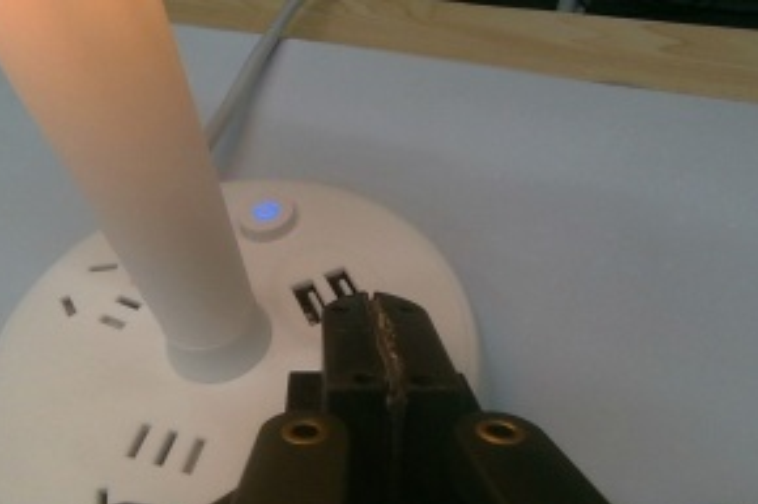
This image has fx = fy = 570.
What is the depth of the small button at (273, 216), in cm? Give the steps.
Real size: about 1.5 cm
Edge pixels: (244, 231), (293, 206)
Size in the image = sqrt((293 - 244)^2 + (231 - 206)^2) = 55 px
Distance = focal length * real size / size in the image = 570 * 1.5 / 55 = 15.5 cm
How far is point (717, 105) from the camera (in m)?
0.210
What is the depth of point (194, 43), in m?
0.282
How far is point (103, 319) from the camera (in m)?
0.137
